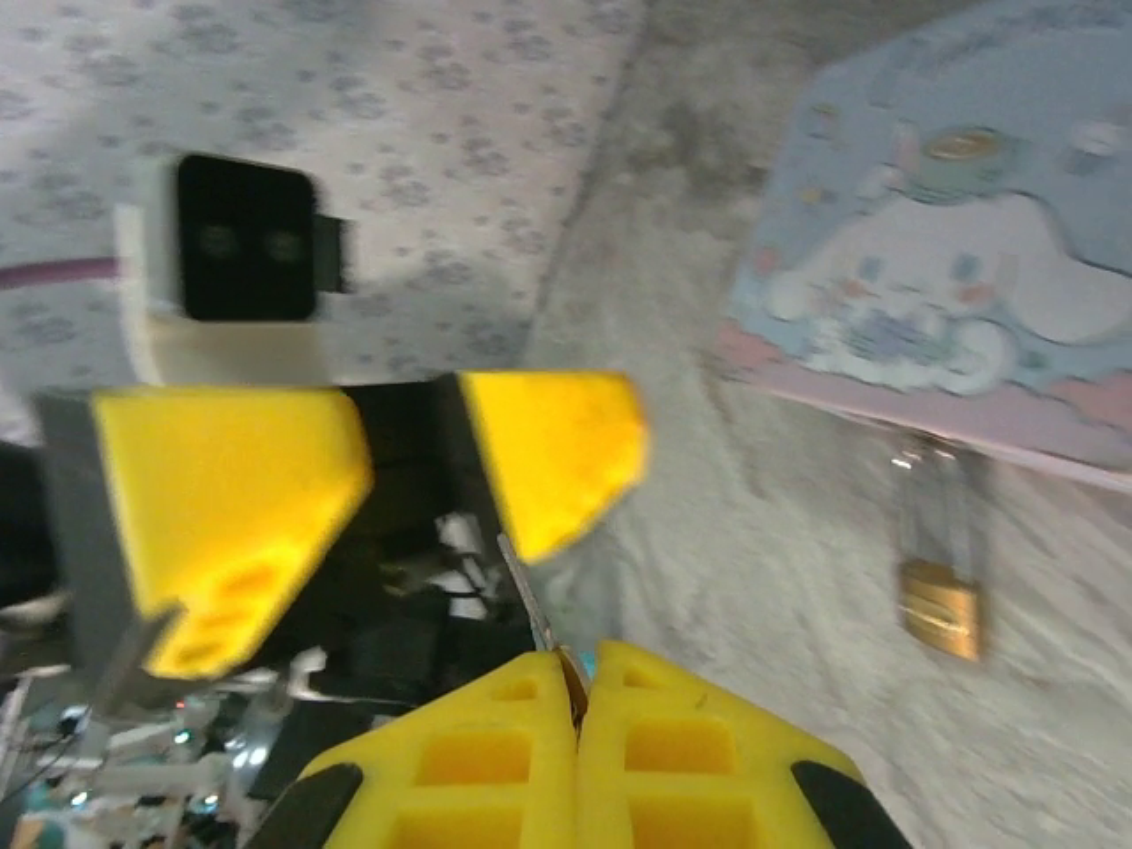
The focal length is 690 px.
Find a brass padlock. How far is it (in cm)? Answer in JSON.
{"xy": [941, 593], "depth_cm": 22.7}
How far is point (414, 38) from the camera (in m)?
0.638
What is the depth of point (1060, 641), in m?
0.211
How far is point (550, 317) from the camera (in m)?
0.679
